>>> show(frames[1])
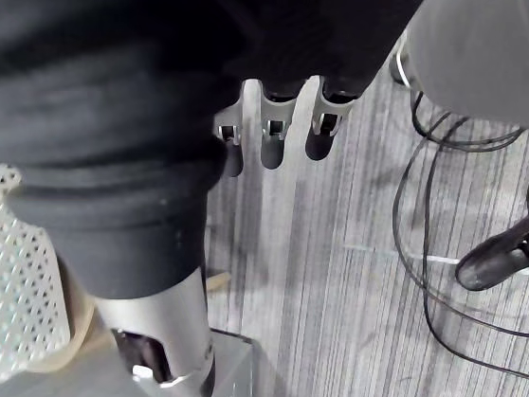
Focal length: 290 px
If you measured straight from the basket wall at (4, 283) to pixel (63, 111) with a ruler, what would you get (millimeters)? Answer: Roughly 290 mm.
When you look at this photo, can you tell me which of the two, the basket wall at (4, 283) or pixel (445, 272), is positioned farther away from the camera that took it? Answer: Pixel (445, 272).
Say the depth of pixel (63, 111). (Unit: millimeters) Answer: Roughly 40 mm.
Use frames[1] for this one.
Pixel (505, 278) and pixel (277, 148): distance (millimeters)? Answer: Roughly 563 mm.
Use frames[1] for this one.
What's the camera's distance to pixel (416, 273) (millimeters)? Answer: Roughly 568 mm.
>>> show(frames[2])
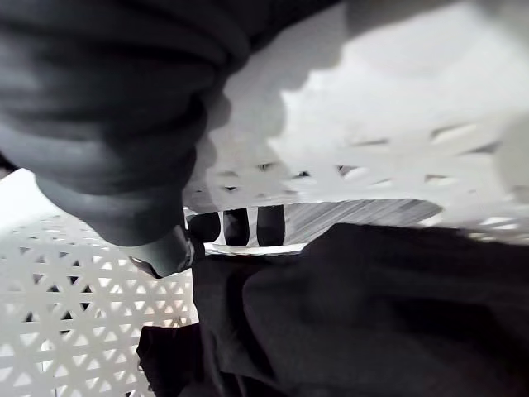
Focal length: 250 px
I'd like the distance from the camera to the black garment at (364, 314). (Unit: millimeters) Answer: Roughly 99 mm.
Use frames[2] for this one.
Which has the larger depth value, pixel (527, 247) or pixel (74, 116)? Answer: Pixel (527, 247).
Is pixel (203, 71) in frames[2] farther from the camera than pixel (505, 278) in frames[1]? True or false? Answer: False.
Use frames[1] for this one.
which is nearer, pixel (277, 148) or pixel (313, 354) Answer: Pixel (277, 148).
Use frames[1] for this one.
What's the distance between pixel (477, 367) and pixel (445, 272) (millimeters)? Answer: Roughly 192 mm.
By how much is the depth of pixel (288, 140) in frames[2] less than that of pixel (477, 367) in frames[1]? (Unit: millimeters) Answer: 478 mm.
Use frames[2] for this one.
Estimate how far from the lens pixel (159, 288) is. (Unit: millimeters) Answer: Roughly 222 mm.
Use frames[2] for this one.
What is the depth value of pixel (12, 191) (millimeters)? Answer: Roughly 94 mm.
